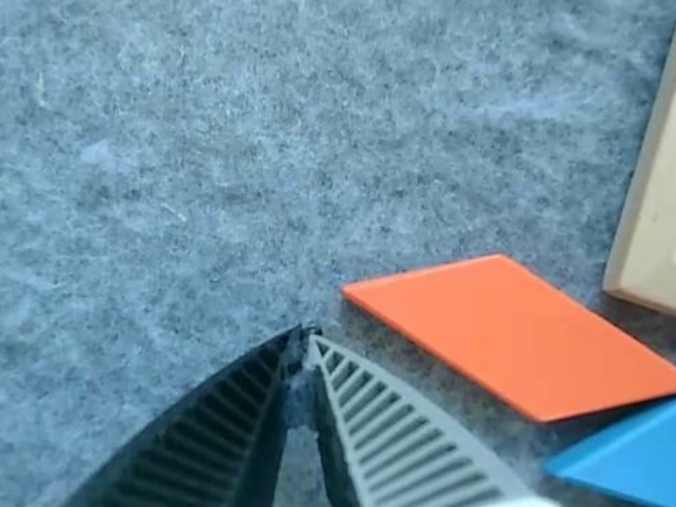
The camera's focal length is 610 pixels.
Operator: What depth does the camera see the orange parallelogram at pixel (504,331) at?
A. 12.4 cm
B. 27.1 cm
C. 59.1 cm
D. 5.7 cm
Robot: A. 12.4 cm
Operator: What's the range from the camera to the light-blue triangle at pixel (653,461)?
A. 42.5 cm
B. 18.5 cm
C. 28.0 cm
D. 12.2 cm
Robot: D. 12.2 cm
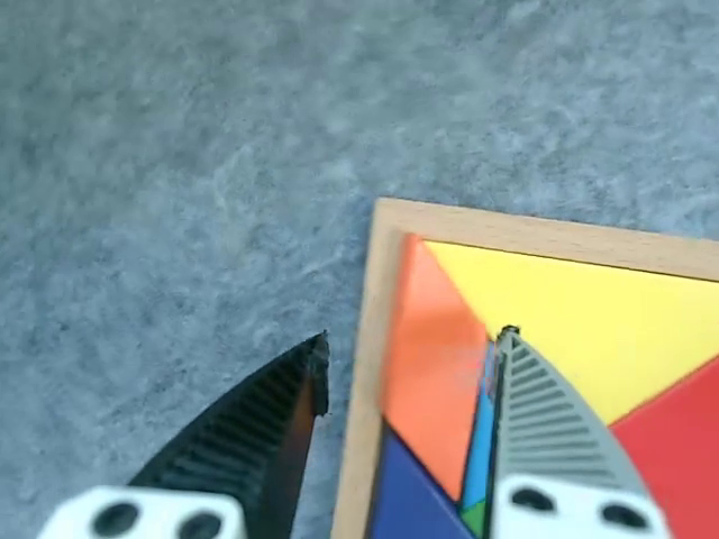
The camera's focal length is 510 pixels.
Operator: What depth does the camera see the spot at (433,69) at?
A. 1.8 cm
B. 3.6 cm
C. 13.9 cm
D. 7.0 cm
Robot: C. 13.9 cm
Operator: What's the range from the camera to the tray at pixel (383,280)?
A. 40.6 cm
B. 69.8 cm
C. 13.7 cm
D. 23.6 cm
Robot: C. 13.7 cm
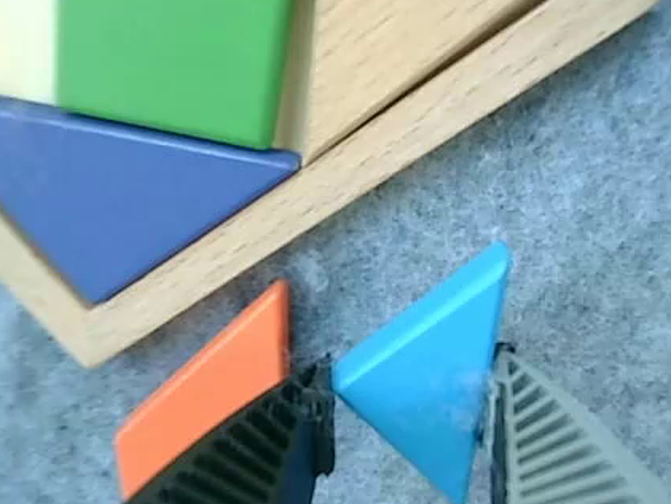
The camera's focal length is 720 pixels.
Operator: What depth does the camera see the spot at (47,425) at?
A. 73.9 cm
B. 34.1 cm
C. 15.8 cm
D. 7.3 cm
Robot: C. 15.8 cm
Operator: What's the range from the camera to the spot at (643,267)?
A. 6.1 cm
B. 13.2 cm
C. 19.4 cm
D. 9.0 cm
Robot: B. 13.2 cm
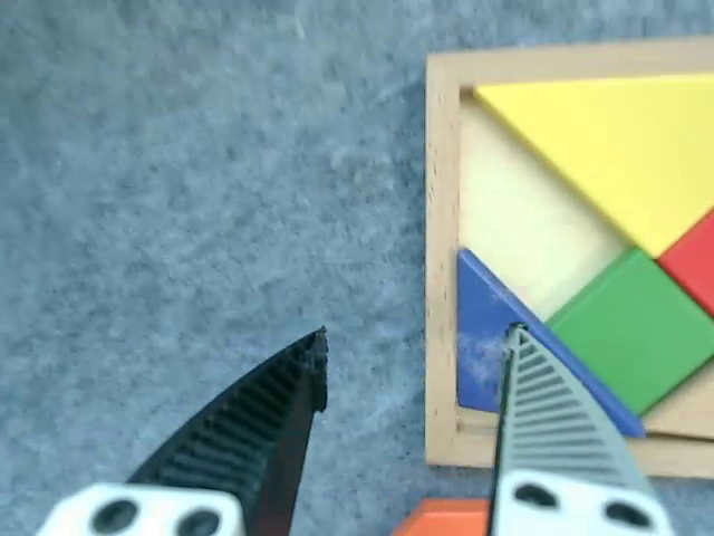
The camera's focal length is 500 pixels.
Operator: What depth does the camera see the red triangle at pixel (692,261) at?
A. 28.3 cm
B. 13.6 cm
C. 3.1 cm
D. 6.5 cm
Robot: B. 13.6 cm
Operator: What's the range from the camera to the yellow triangle at pixel (607,141)?
A. 3.4 cm
B. 13.8 cm
C. 6.8 cm
Robot: B. 13.8 cm
